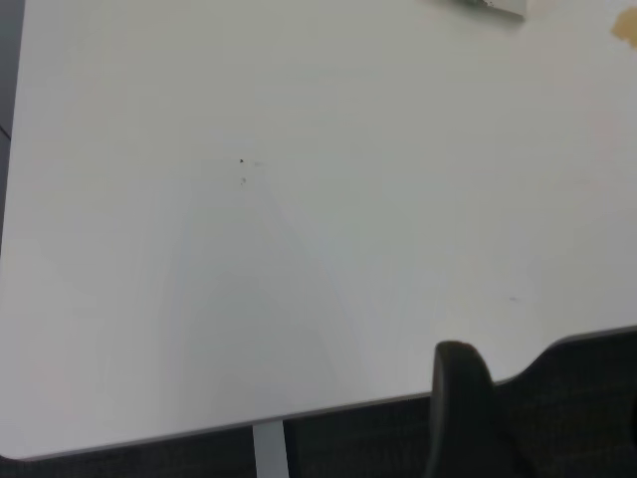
Query: Camera distance of point (x=231, y=294)? Tell me briefly.
Result: Looks like 19.6 inches.
Query: I wonder if point (x=59, y=96) is further away from the camera than point (x=146, y=456). (yes/no)
Result: no
Query: For this image, determine the depth of point (x=463, y=91). Answer in a sentence.
Result: The camera is 22.6 inches from point (x=463, y=91).
Query: What's the camera depth reading for point (x=144, y=385)? Tell me briefly.
Result: 18.5 inches, roughly.
Query: Depth reading at point (x=275, y=406)? Tell me briefly.
Result: About 18.0 inches.
